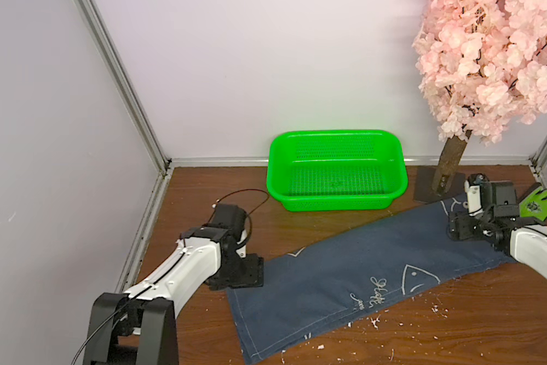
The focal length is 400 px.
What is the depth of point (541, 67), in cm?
67.0
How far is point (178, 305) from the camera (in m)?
0.535
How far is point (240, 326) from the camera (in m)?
0.888
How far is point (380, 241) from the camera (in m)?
1.027
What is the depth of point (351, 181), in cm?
118.0
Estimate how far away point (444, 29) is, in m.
0.742
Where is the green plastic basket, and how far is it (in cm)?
(314, 170), 121.1 cm
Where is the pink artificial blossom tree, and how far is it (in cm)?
(508, 10), 68.4 cm
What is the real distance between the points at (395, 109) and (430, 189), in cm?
25.0
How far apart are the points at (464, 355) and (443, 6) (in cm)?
72.1
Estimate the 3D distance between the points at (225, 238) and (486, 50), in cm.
59.9
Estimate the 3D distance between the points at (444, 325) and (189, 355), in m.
0.573
